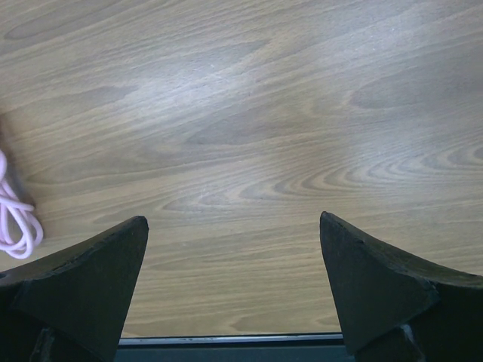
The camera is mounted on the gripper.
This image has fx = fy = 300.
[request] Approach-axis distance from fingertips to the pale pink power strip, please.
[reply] 117 millimeters
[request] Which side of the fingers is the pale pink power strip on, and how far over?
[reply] Left: 258 millimeters
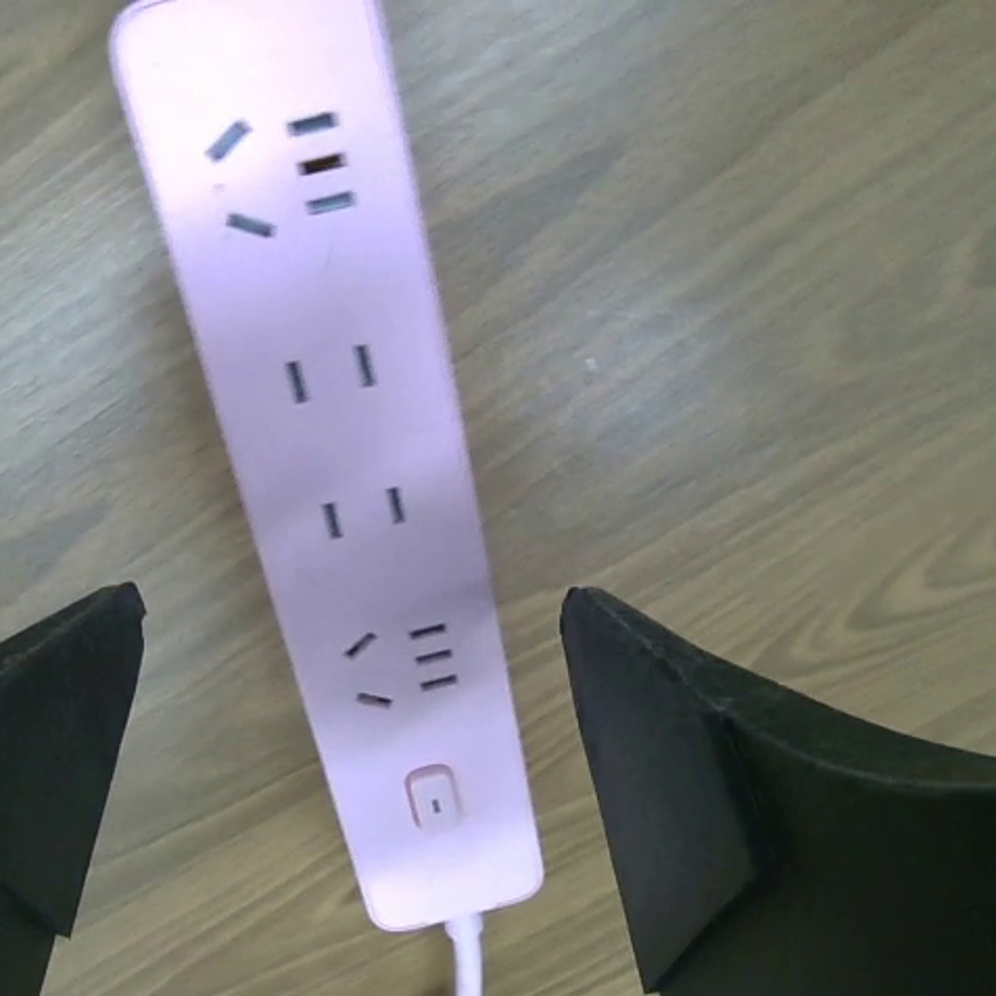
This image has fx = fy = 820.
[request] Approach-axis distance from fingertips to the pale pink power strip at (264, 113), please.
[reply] 53 millimeters
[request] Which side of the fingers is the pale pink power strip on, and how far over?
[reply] Left: 14 millimeters
